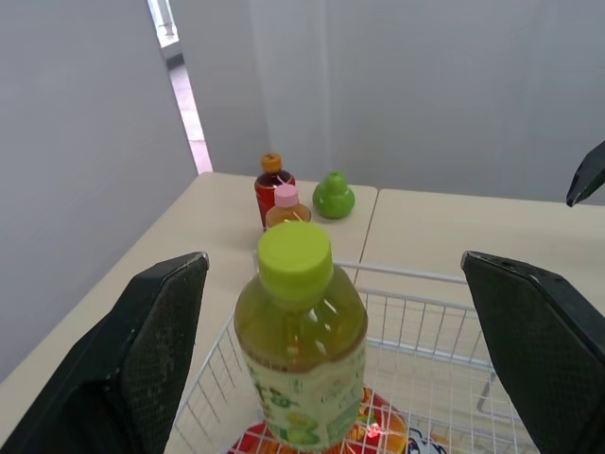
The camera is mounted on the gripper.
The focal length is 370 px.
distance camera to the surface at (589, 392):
2.4 in.
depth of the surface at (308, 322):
5.6 in.
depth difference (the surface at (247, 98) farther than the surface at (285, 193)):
13.9 in.
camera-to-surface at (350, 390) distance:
6.4 in.
